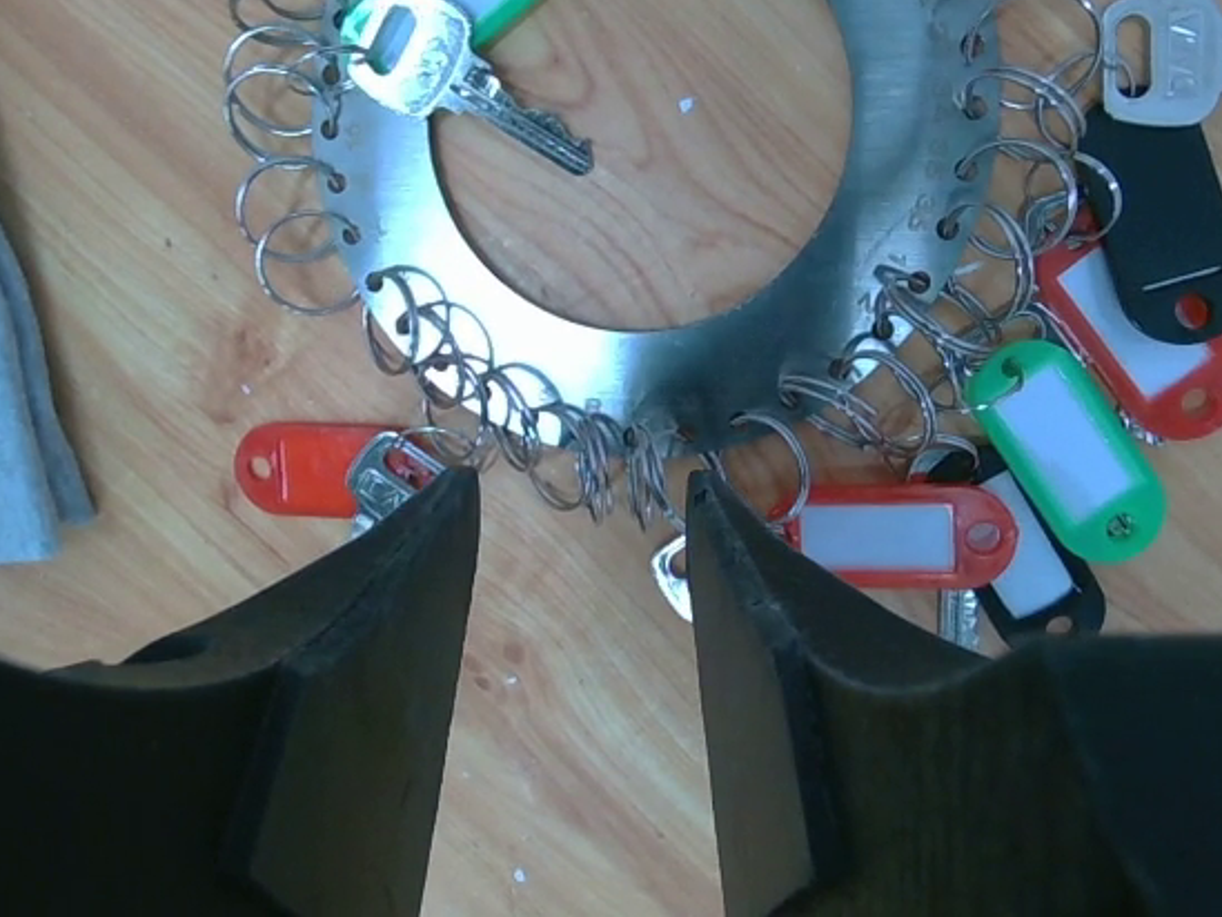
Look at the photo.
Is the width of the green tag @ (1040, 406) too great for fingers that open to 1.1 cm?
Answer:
yep
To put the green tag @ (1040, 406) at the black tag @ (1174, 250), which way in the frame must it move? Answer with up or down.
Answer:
up
